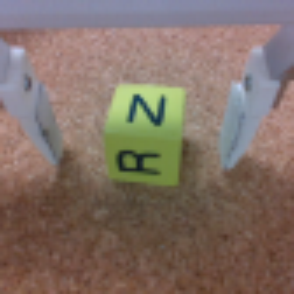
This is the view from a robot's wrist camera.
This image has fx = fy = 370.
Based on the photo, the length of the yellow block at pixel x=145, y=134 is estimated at 45 mm.
